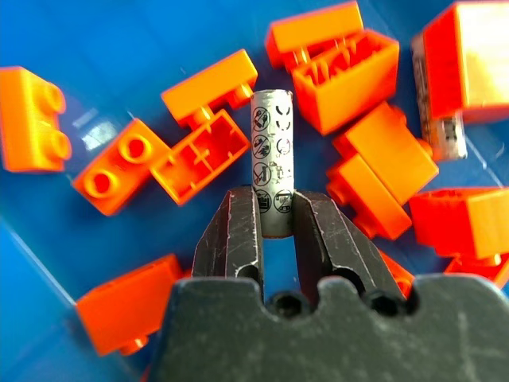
- If the image were spun half a turn in its own plane, would the small grey cylindrical battery at [271, 105] lie to the right or left of the grey Herbright battery at [444, 134]?
- right
- Placing cropped thumbnails of the grey Herbright battery at [444, 134] and the small grey cylindrical battery at [271, 105] side by side in their original left-to-right order, which would be at the left end, the small grey cylindrical battery at [271, 105] or the grey Herbright battery at [444, 134]?
- the small grey cylindrical battery
